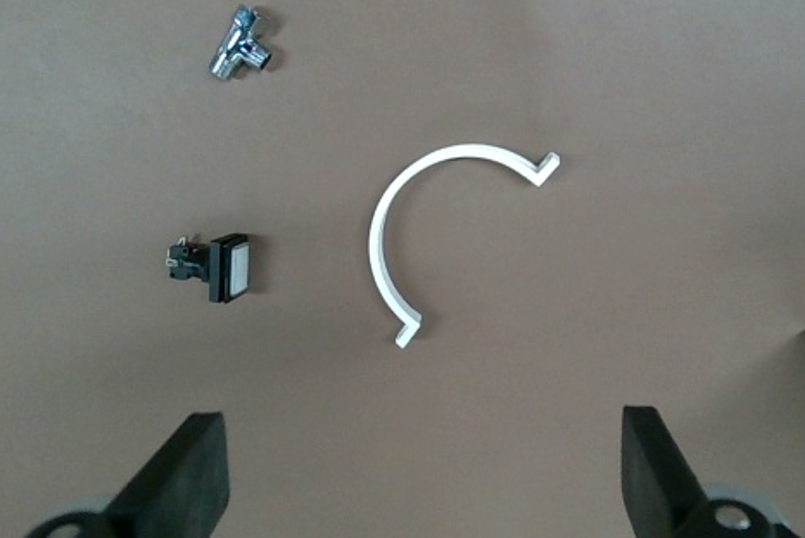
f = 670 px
What's the approach distance from the fingertips to the curved white strip? A rough figure will do. The curved white strip is 14 in ahead.
camera image wise should i go up or down to be aiming at the curved white strip Go up.
Is the gripper currently to the right of the curved white strip, so that it must move left? Answer yes or no. no
